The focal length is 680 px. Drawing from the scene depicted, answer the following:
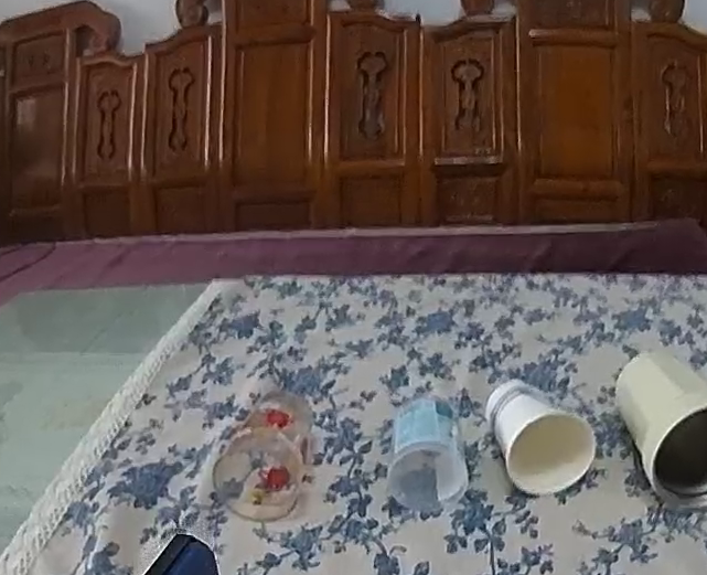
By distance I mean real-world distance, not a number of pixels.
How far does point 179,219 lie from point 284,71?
1.443 feet

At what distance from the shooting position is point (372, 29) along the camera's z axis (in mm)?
1516

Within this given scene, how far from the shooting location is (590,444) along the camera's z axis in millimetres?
477

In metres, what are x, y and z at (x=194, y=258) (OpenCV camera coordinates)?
(-0.351, -0.066, 1.466)

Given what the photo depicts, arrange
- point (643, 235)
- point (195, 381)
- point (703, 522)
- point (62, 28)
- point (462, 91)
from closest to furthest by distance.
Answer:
point (703, 522)
point (195, 381)
point (643, 235)
point (462, 91)
point (62, 28)

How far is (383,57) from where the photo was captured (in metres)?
1.521

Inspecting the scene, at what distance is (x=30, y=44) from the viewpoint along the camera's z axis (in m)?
1.691

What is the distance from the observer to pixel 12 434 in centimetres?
64.1

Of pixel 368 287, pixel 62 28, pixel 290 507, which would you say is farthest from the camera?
pixel 62 28

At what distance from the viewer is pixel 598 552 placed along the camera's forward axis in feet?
1.363

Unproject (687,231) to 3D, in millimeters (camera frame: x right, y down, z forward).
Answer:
(722, -134, 1351)

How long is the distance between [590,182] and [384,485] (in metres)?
1.139

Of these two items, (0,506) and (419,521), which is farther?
(0,506)

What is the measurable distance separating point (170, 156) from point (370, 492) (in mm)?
1338

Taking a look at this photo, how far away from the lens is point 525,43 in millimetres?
1451

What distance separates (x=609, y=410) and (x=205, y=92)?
4.406 ft

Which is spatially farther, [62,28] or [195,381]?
[62,28]

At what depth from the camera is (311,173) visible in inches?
62.16

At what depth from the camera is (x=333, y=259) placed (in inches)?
54.09

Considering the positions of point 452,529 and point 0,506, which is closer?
point 452,529

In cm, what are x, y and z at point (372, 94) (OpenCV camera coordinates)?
(3.2, -44.7, 153.7)

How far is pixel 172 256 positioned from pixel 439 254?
0.599 m

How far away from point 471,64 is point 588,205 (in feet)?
1.386
